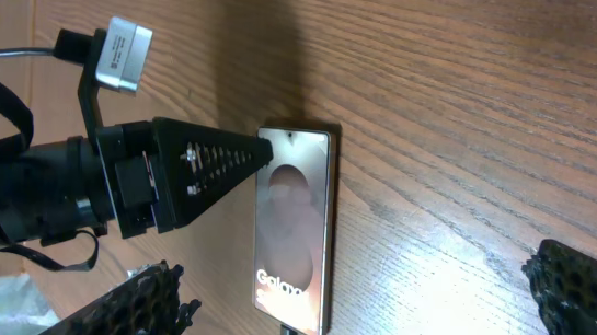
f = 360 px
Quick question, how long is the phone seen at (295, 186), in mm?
162 millimeters, roughly.

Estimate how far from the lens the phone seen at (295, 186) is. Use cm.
Depth: 27.6 centimeters.

